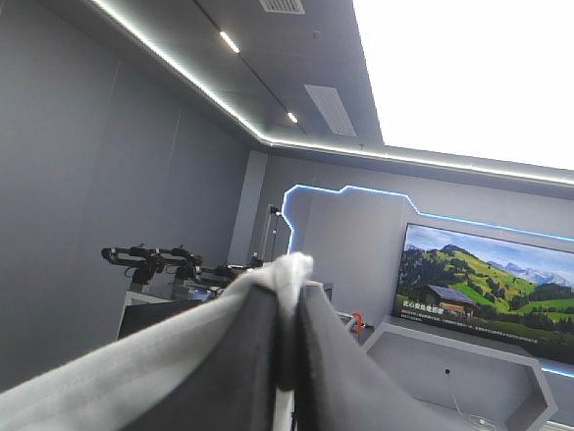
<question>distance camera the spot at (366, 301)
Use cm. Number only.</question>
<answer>466.9</answer>
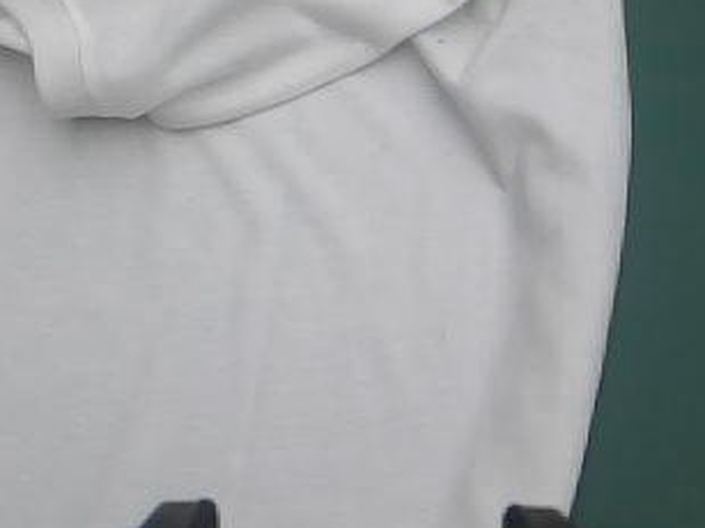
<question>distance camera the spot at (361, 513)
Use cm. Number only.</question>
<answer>39.9</answer>
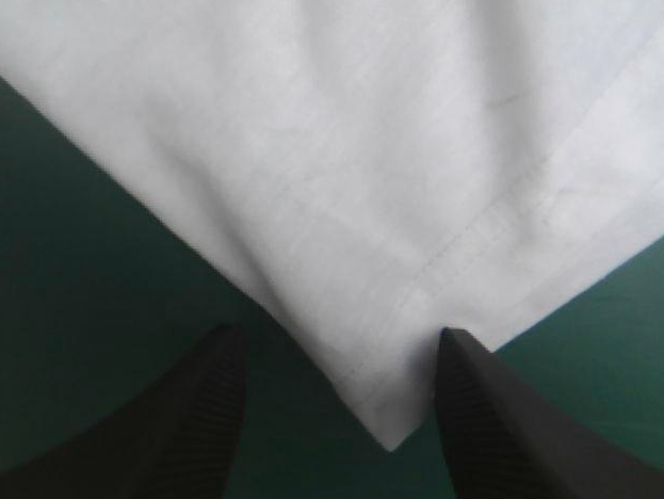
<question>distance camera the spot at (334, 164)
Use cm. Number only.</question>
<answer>11.3</answer>
